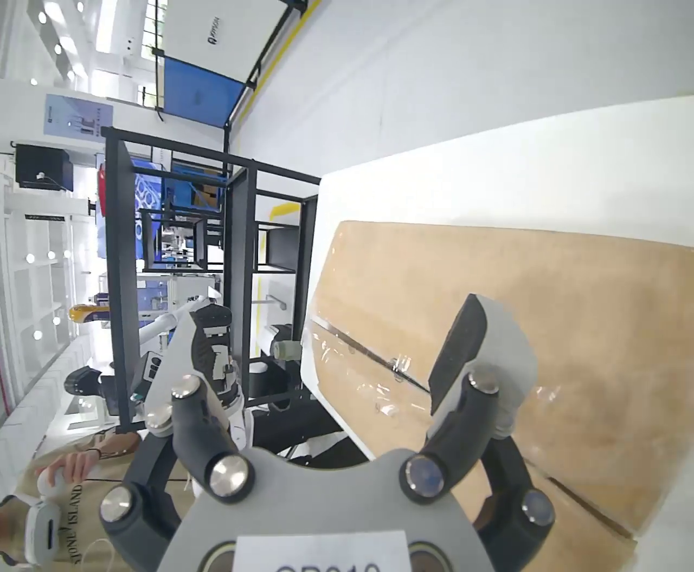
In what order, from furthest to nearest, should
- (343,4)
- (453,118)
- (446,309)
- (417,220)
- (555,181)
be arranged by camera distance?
(343,4), (453,118), (417,220), (555,181), (446,309)

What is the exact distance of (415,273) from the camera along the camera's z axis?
227 mm

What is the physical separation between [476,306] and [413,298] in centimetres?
14.1

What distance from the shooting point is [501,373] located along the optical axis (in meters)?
0.073

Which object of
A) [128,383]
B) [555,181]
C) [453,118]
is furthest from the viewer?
[453,118]

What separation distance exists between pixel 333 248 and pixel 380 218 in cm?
21.3

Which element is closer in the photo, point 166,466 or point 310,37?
point 166,466

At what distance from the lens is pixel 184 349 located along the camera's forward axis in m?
0.091

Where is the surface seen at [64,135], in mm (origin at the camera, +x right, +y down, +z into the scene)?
(-3159, -1805, 2835)

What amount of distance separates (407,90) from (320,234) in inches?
40.40

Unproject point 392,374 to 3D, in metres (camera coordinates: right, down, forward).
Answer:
(0.051, 0.079, 0.239)

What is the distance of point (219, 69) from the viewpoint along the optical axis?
287.3cm

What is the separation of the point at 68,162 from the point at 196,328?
479.0 centimetres

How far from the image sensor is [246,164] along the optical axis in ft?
2.494

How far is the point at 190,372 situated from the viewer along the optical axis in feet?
0.278

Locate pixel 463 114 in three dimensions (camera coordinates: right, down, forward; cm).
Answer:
(50.3, -68.5, 98.8)

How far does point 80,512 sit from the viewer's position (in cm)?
65.1

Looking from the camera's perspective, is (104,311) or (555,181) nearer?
(555,181)

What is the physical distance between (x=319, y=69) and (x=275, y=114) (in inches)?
32.45

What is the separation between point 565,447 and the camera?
0.126m

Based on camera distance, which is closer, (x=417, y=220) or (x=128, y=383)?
(x=417, y=220)

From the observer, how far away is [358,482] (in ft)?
0.199

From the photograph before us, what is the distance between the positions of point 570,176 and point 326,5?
2.586 m
